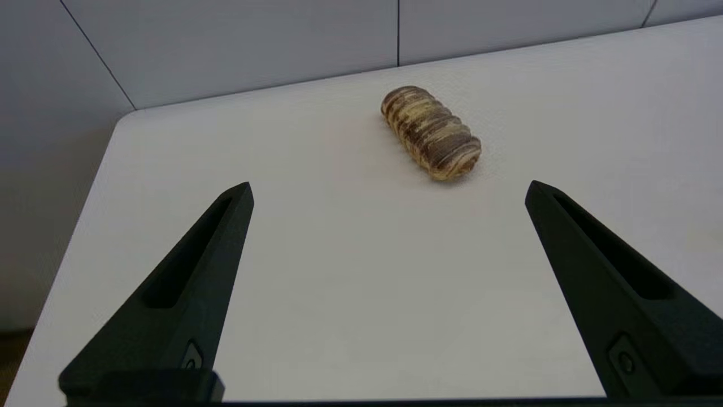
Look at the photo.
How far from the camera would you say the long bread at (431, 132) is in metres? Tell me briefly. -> Its depth is about 0.407 metres.
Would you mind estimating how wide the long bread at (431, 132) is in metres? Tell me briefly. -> roughly 0.067 metres
